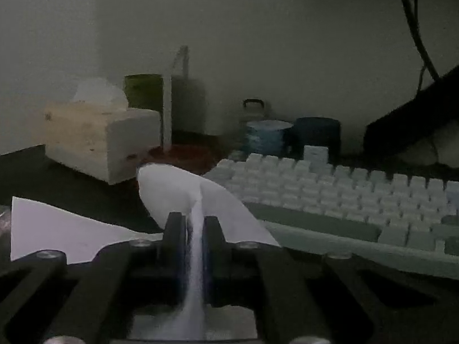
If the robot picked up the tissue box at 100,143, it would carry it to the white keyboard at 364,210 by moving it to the right in the frame.
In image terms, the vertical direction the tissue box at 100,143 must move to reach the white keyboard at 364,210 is down.
